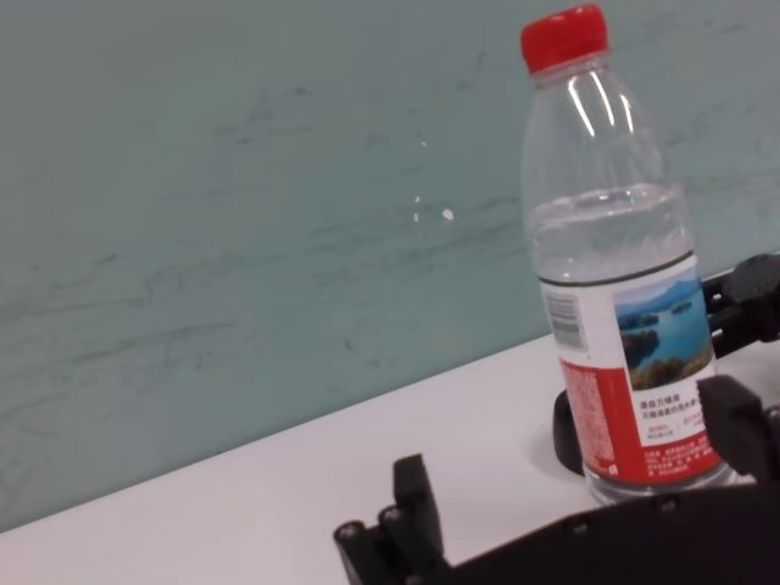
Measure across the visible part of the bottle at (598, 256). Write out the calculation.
True size ≈ 6.0 cm
Opposite edges: (536, 270), (689, 236)
Size in pixels = √((689 - 536)² + (270 - 236)²) = 157 px
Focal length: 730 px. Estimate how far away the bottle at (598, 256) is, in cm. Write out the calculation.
Depth = focal length × true size / size in pixels = 730 × 6.0 / 157 = 27.9 cm
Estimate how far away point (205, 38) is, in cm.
50.3
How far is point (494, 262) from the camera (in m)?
0.598
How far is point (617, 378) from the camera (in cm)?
29.3
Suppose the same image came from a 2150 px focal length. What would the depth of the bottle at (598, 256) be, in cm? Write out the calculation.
Depth = focal length × true size / size in pixels = 2150 × 6.0 / 157 = 82.2 cm
